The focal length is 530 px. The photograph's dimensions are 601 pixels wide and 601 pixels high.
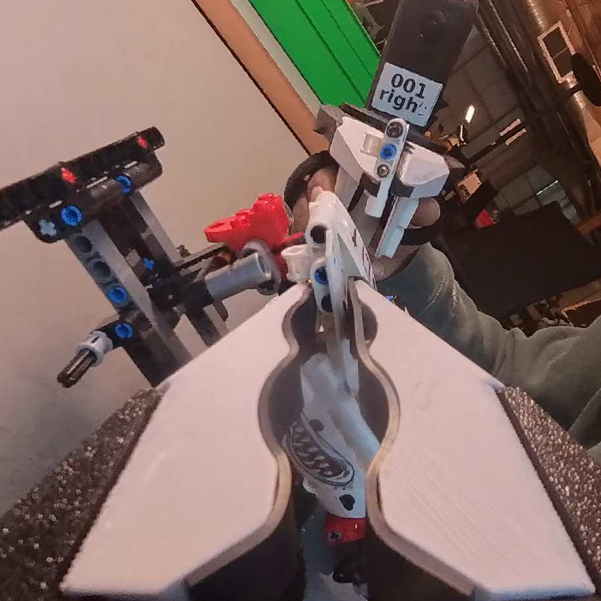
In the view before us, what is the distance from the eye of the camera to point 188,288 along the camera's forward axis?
0.165 meters

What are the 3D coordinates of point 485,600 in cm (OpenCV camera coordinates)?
(2.3, 3.7, 5.9)

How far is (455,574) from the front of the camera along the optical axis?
0.062m

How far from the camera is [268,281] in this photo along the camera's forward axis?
0.531 feet

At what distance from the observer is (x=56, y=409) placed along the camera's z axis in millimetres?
174

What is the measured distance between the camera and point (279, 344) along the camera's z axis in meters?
0.107

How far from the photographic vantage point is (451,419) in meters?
0.087

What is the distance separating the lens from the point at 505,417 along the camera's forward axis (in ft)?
0.283

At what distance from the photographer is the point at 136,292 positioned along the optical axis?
0.160m

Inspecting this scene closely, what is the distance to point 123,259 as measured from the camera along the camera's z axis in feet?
0.524
